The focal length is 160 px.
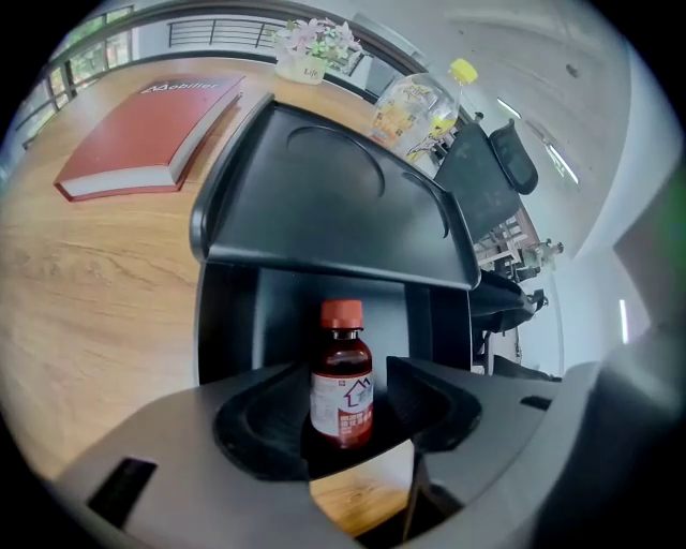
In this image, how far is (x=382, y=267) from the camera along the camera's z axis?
0.099m

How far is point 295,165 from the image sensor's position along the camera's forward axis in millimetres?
86

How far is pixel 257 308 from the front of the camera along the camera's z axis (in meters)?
0.109

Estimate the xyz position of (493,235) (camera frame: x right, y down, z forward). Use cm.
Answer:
(185.8, -53.5, 158.6)

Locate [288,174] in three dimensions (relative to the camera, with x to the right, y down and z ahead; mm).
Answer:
(-34, -61, 83)

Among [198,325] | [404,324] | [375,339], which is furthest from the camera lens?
[404,324]

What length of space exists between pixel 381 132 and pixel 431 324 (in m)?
0.247

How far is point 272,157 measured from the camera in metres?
0.080

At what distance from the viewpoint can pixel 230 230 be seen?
61 mm

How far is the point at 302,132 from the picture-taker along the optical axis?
0.097 m

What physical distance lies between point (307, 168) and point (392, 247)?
78 millimetres

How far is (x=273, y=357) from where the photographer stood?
0.106 metres

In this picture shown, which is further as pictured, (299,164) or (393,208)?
(393,208)

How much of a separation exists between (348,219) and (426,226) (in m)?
0.086

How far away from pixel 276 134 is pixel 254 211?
69 millimetres

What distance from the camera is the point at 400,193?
0.437 feet

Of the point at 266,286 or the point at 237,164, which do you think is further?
the point at 266,286
